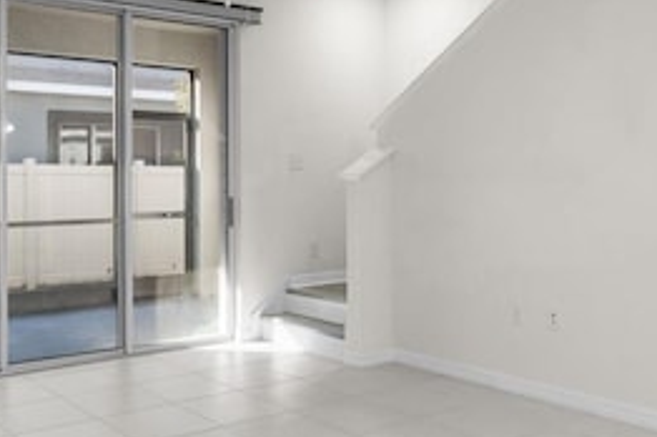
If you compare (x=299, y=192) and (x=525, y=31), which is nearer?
(x=525, y=31)

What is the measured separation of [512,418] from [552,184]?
1284 mm

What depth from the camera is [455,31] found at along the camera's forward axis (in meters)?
6.19

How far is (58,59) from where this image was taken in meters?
4.68

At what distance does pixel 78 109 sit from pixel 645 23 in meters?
3.26

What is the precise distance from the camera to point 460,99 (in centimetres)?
492

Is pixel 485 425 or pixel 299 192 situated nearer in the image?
pixel 485 425

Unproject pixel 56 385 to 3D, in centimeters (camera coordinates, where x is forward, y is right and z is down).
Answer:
(433, -162, 99)

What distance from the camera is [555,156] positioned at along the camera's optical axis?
450cm

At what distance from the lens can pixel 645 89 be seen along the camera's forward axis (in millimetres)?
4134

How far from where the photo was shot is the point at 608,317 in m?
4.31

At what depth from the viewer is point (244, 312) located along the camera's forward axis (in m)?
5.70

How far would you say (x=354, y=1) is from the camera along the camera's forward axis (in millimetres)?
6428

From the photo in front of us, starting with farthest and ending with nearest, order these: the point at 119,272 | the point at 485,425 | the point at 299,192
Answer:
the point at 299,192
the point at 119,272
the point at 485,425

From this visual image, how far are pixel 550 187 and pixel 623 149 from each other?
445 mm

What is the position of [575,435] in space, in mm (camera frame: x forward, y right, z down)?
(3994, 1132, 1028)

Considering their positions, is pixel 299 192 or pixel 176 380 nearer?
pixel 176 380

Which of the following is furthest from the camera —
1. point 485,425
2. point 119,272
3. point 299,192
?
point 299,192

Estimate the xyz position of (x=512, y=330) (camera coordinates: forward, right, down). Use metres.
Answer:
(4.72, 1.01, 0.63)

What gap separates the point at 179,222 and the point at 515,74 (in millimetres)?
2436

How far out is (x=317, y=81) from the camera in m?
6.14

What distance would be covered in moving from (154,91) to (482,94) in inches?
85.4

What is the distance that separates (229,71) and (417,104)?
1.41 m
